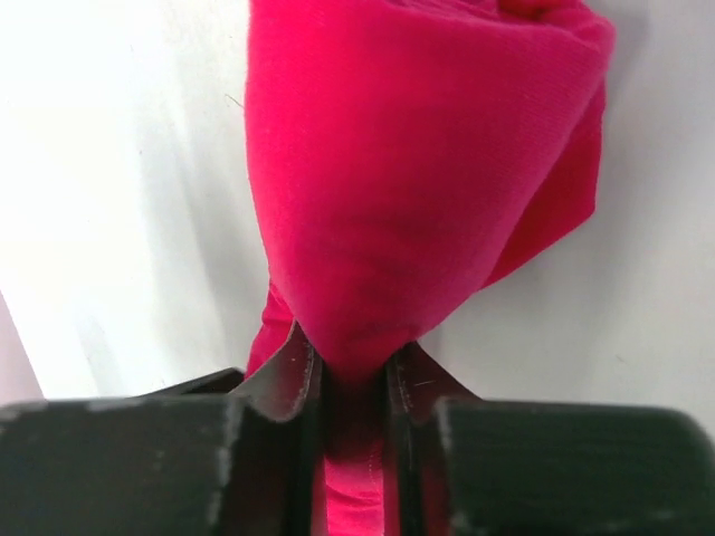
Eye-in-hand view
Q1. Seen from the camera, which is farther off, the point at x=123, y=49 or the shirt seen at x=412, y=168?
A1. The point at x=123, y=49

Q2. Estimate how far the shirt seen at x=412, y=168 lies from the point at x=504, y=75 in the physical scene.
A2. Approx. 0.024 m

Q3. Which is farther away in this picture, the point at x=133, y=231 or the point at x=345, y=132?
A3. The point at x=133, y=231

